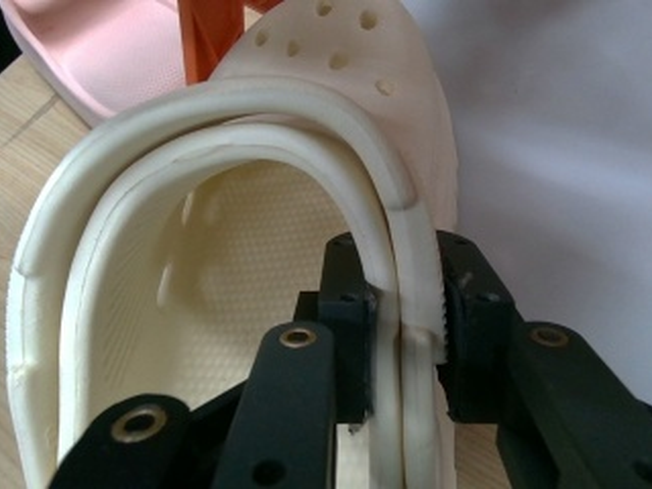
Prompt: Seen from the camera, which is farther off, the surface at [129, 212] or the surface at [23, 143]?
a: the surface at [129, 212] b: the surface at [23, 143]
Response: b

Prompt: Seen from the camera, which is farther off, the surface at [88, 53] or the surface at [109, 310]?
a: the surface at [88, 53] b: the surface at [109, 310]
Response: a

Prompt: Seen from the camera, which is farther off, the surface at [159, 216] or the surface at [3, 90]?
a: the surface at [159, 216] b: the surface at [3, 90]
Response: b

Prompt: So how far is the surface at [109, 310] from the surface at [88, 53]?
a: 12 cm b: 23 cm
Response: b

Prompt: Let me know the depth of the surface at [549, 82].
a: 19 cm b: 31 cm
Response: a

Prompt: What is the Euclidean distance between the surface at [159, 216] and the surface at [23, 143]?
a: 24 cm b: 16 cm
Response: a

